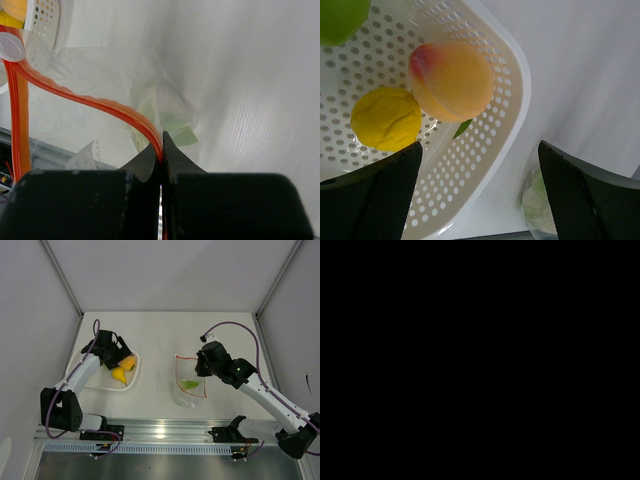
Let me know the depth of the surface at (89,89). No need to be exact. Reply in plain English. The surface at (89,89) sits 39 cm from the camera.
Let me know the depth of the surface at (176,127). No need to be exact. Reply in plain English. The surface at (176,127) sits 34 cm from the camera.
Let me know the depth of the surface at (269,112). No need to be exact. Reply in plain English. The surface at (269,112) sits 31 cm from the camera.
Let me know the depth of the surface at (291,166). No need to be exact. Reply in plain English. The surface at (291,166) sits 32 cm from the camera.
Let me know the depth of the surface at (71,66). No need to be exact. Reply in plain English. The surface at (71,66) sits 38 cm from the camera.
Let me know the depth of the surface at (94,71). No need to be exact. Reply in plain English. The surface at (94,71) sits 38 cm from the camera.
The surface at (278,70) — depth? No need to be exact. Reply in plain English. The distance between the lens and the surface at (278,70) is 30 cm.
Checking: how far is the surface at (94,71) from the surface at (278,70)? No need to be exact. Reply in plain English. The straight-line distance between the surface at (94,71) and the surface at (278,70) is 32 cm.
